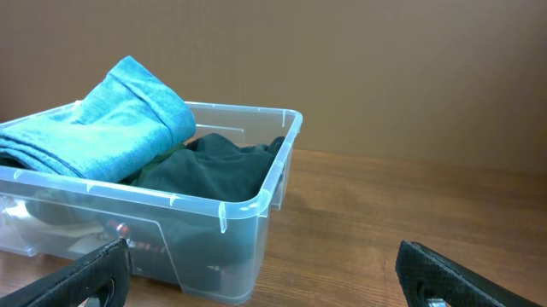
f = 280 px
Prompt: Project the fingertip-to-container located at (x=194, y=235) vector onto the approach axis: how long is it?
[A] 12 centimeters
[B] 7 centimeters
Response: A

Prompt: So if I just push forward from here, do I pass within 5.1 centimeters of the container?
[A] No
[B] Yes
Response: A

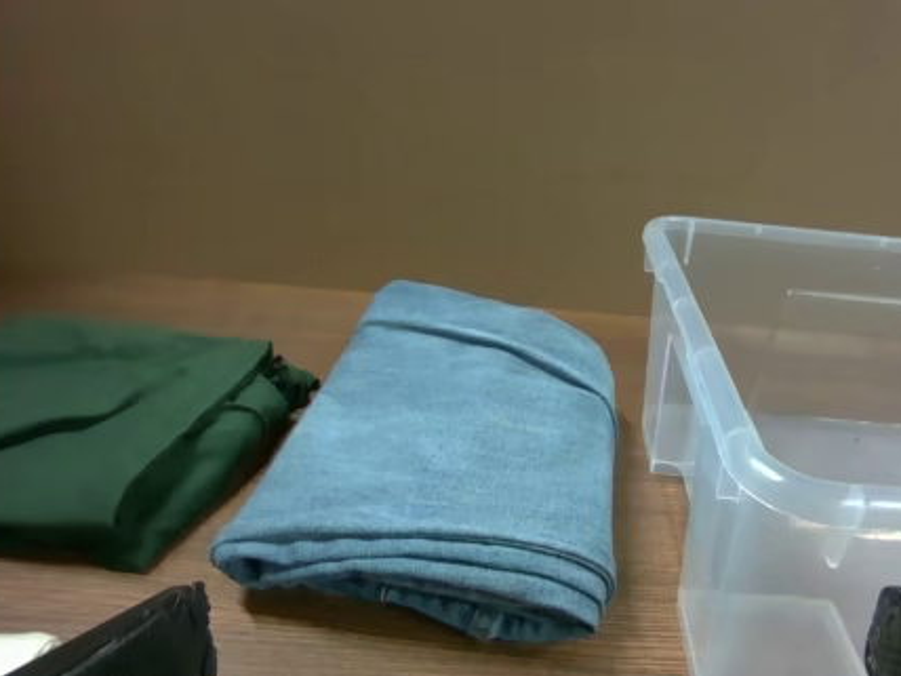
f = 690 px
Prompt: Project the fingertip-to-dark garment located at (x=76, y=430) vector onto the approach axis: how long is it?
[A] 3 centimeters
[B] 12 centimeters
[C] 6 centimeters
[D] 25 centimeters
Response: D

